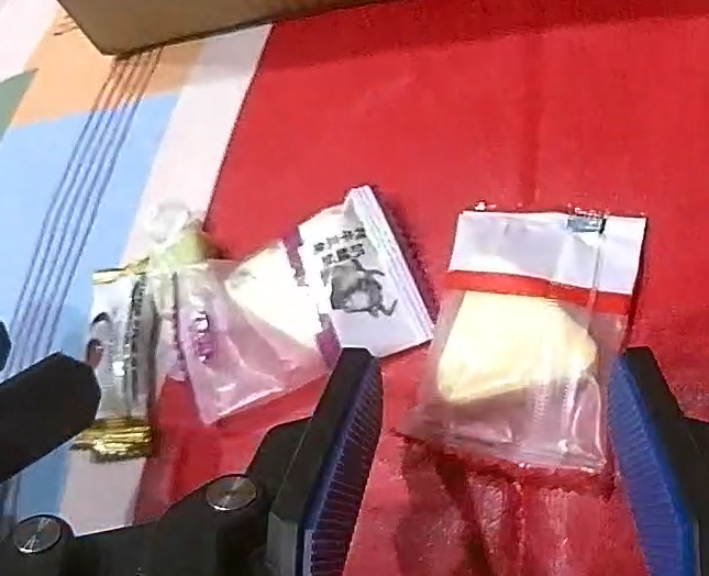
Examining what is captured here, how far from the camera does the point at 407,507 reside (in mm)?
139

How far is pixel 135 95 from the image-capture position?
0.246 meters

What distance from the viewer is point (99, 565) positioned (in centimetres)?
8.0

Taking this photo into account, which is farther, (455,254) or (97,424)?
(97,424)

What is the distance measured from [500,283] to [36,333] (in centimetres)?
15.5

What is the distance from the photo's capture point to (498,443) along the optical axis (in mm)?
131

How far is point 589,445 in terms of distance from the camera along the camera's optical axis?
122 mm

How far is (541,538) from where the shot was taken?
0.409 feet

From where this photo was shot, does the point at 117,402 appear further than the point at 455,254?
Yes

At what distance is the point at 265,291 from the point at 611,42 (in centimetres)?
11.4

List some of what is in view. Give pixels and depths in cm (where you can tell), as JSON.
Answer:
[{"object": "purple-printed clear packet", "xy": [321, 305]}, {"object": "yellow cake", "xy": [541, 325], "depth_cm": 13.3}]

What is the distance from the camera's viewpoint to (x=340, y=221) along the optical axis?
0.164m

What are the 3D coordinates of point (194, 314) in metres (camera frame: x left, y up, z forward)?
(0.041, -0.008, 0.171)

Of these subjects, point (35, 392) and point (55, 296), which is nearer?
point (35, 392)

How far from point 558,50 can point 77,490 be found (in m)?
0.184

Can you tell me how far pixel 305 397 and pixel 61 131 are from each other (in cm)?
17.3

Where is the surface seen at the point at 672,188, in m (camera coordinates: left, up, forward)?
(-0.073, 0.022, 0.143)

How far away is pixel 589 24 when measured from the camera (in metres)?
0.173
